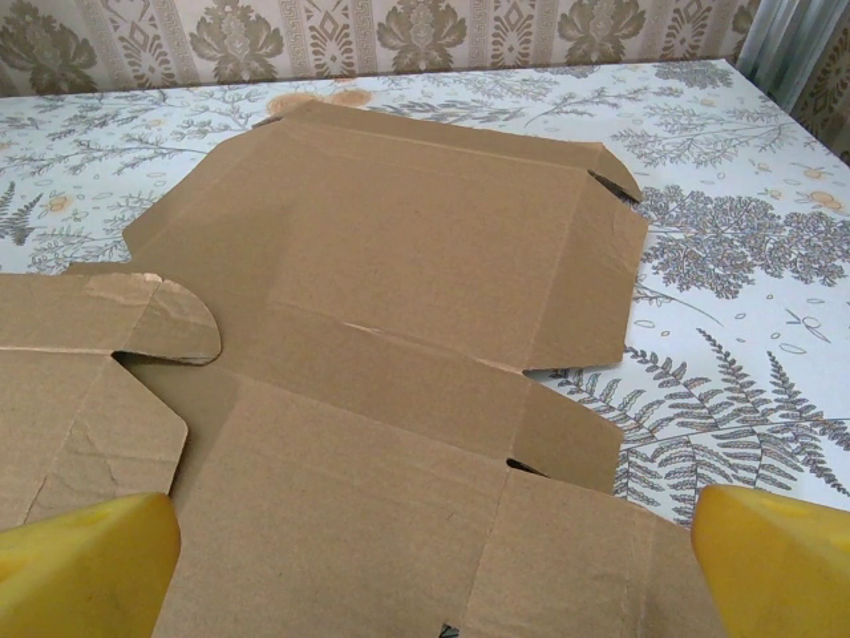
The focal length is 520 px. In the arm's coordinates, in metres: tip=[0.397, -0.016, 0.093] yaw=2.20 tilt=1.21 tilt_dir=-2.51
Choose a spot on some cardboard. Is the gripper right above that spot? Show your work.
Cardboard: pixel (385, 265)
Going straight down, the gripper lands at: (440, 622)
Gap right in the picture ≈ -0.019 m
Gap up in the picture ≈ 0.145 m
Picture right, in the arm's axes = (cos(yaw), sin(yaw)) = (cos(2.20), sin(2.20)) = (-0.589, 0.808)
Picture up, in the arm's axes = (-sin(yaw), cos(yaw)) = (-0.808, -0.589)
Move = gap right * picture right + gap up * picture up = -0.019 * (-0.589, 0.808) + 0.145 * (-0.808, -0.589) = (-0.106, -0.101) m
Goal = tip + move = (0.397, -0.016) + (-0.106, -0.101) = (0.291, -0.117) m
Length of the move = sqrt((-0.106)^2 + (-0.101)^2) = 0.146 m
Lined up (within 0.02 m)? 0.146 >= 0.02, so no
